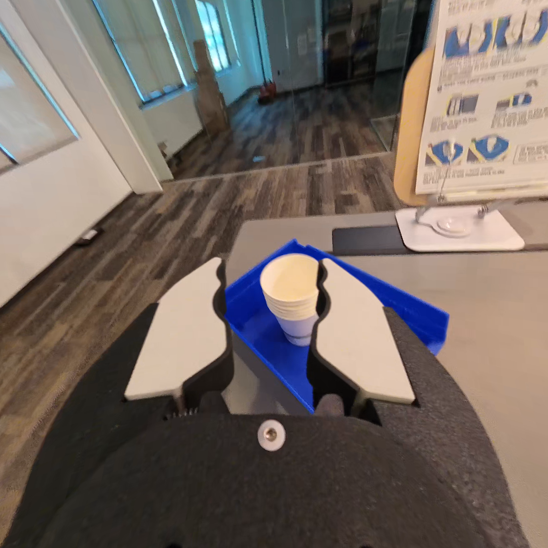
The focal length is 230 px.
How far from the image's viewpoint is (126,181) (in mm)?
2944

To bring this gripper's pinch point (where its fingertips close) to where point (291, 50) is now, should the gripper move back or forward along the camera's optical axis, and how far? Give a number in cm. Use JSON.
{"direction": "forward", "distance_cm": 461.6}

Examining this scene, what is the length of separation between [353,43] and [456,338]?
6.191 metres

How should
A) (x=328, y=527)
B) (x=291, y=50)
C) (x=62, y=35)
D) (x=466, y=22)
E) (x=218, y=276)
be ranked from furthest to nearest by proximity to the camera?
1. (x=291, y=50)
2. (x=62, y=35)
3. (x=466, y=22)
4. (x=218, y=276)
5. (x=328, y=527)

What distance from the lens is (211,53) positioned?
4.726 metres

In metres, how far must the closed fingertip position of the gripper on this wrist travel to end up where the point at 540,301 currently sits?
0.523

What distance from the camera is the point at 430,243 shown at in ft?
1.713

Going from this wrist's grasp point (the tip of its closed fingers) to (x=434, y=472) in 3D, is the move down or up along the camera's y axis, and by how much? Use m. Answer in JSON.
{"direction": "down", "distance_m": 0.046}

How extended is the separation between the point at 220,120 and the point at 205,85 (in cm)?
58.1

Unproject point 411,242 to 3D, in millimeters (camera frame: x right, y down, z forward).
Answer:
(322, -74, 536)

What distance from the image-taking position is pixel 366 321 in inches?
3.34

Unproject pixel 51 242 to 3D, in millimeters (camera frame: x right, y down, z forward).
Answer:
(-2052, -288, 2118)

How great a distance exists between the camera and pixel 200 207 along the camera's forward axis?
8.019ft

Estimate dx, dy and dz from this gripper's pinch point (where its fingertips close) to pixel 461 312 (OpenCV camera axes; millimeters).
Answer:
(331, 76, 260)

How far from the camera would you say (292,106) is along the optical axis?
4.976 metres

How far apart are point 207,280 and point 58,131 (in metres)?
3.301

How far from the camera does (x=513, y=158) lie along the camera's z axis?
0.374m

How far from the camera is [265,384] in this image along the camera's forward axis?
0.377m

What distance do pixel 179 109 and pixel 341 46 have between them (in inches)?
134.30

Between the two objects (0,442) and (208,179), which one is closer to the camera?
(0,442)

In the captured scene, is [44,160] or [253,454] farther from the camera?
[44,160]

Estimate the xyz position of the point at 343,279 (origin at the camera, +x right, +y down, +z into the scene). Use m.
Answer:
(0.033, 0.003, 0.108)

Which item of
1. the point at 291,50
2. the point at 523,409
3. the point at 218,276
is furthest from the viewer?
the point at 291,50

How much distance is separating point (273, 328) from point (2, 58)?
3.237 m

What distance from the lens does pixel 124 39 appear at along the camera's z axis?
2.994 m

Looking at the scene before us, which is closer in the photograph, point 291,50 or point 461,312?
point 461,312

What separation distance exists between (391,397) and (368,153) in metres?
3.102
